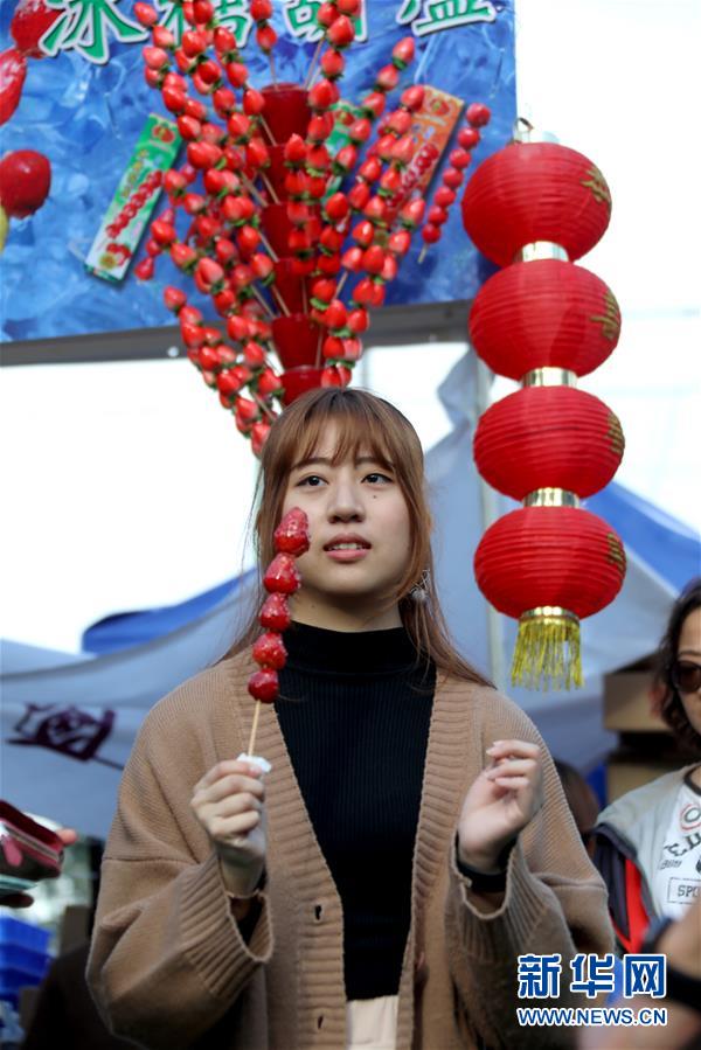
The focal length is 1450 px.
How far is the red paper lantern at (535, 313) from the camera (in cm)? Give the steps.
Opposite edges: (468, 320), (621, 320)
Physical size ≈ 35.9 cm
Apparent size = 621 − 468 = 153 px
Depth = focal length × physical size / apparent size = 1450 × 35.9 / 153 = 340.2 cm
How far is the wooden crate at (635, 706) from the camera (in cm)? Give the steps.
Opposite edges: (604, 725), (667, 725)
Physical size ≈ 19.3 cm
Apparent size = 667 − 604 = 63 px
Depth = focal length × physical size / apparent size = 1450 × 19.3 / 63 = 444.2 cm
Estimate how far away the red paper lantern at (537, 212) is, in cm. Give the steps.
Opposite edges: (461, 204), (611, 204)
Physical size ≈ 36.2 cm
Apparent size = 611 − 461 = 150 px
Depth = focal length × physical size / apparent size = 1450 × 36.2 / 150 = 349.9 cm
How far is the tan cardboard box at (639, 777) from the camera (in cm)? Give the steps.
Opposite edges: (607, 803), (674, 768)
Physical size ≈ 22.6 cm
Apparent size = √((674 − 607)² + (803 − 768)²) = 76 px
Depth = focal length × physical size / apparent size = 1450 × 22.6 / 76 = 431.2 cm
